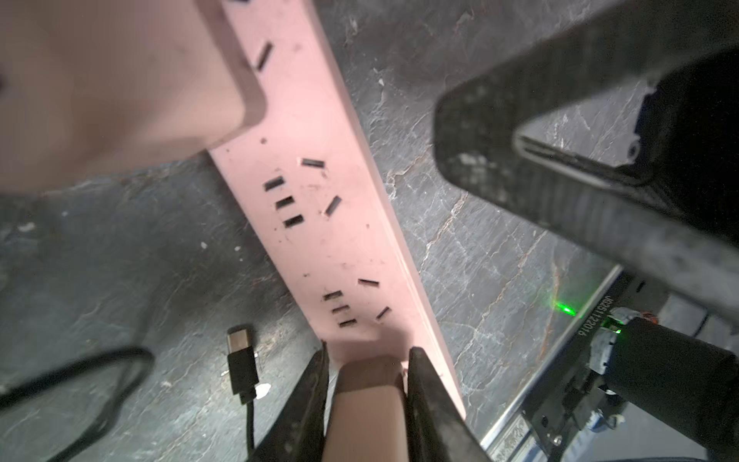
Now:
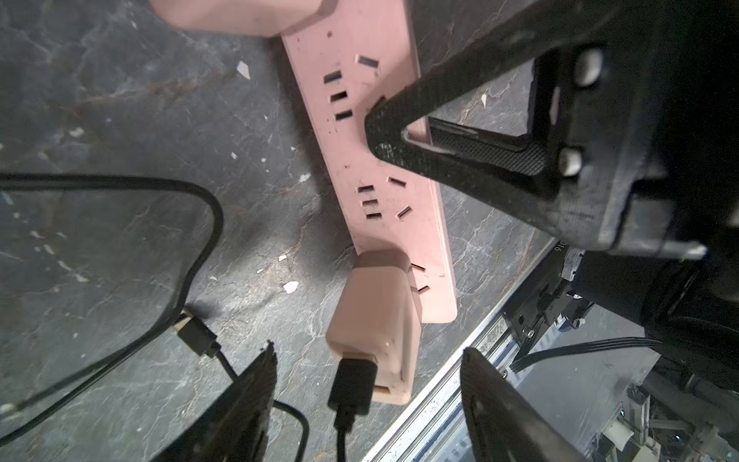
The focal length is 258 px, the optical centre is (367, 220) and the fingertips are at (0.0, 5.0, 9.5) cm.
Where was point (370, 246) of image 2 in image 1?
[350, 357]
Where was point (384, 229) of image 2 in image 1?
[363, 334]
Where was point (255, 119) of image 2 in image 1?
[230, 206]
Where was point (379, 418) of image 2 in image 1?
out of view
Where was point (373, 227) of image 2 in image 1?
[349, 335]
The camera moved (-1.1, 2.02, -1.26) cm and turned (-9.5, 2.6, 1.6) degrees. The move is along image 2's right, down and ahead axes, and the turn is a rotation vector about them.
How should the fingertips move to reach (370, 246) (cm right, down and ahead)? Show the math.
Match in image 1: (350, 357)
Lens distortion: small, but non-square pixels can throw off triangulation
Estimated depth ≈ 12.4 cm
Right of the camera ≈ 0.1 cm
Down from the camera ≈ 1.1 cm
Offset = (right, down, depth) - fingertips = (0.1, 1.1, 12.4) - (0.0, 5.0, 9.5) = (0.1, -3.9, 2.9) cm
Would closing now pinch that exact spot? no
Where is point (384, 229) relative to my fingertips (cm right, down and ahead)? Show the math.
Match in image 1: (363, 334)
Lens distortion: small, but non-square pixels can throw off triangulation
Estimated depth ≈ 11.8 cm
Right of the camera = (x - centre x) * depth / focal length = (384 - 367) * 11.8 / 258 = 0.8 cm
Down from the camera = (y - centre y) * depth / focal length = (229 - 220) * 11.8 / 258 = 0.4 cm
Offset = (right, down, depth) - fingertips = (0.8, 0.4, 11.8) - (0.0, 5.0, 9.5) = (0.8, -4.6, 2.3) cm
Would closing now pinch that exact spot? no
